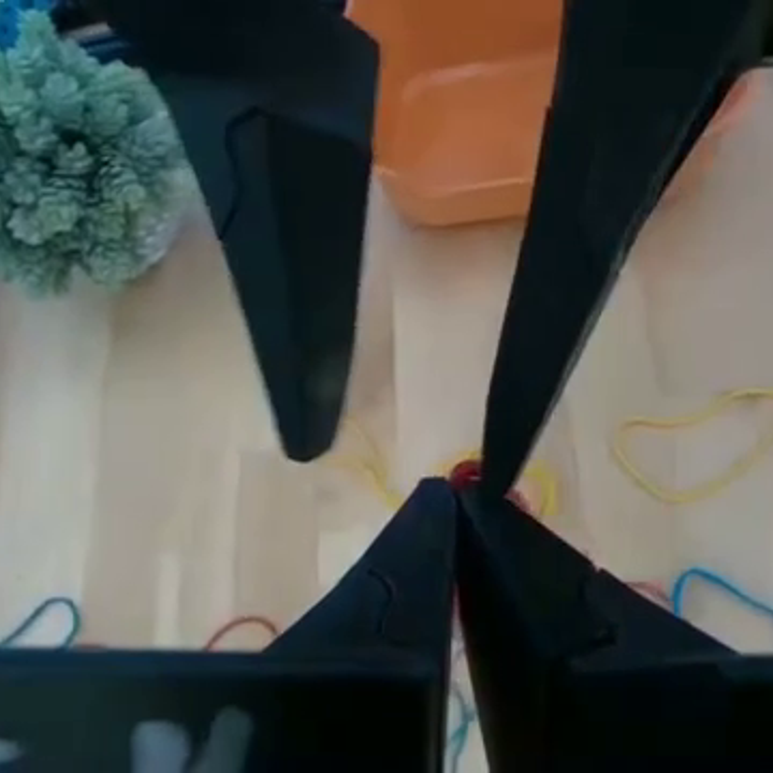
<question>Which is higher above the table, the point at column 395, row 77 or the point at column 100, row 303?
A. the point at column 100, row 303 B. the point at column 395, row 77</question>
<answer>B</answer>
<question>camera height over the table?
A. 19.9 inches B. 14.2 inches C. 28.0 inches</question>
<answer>B</answer>
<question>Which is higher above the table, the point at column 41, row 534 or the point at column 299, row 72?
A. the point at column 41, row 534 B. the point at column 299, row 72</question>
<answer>B</answer>
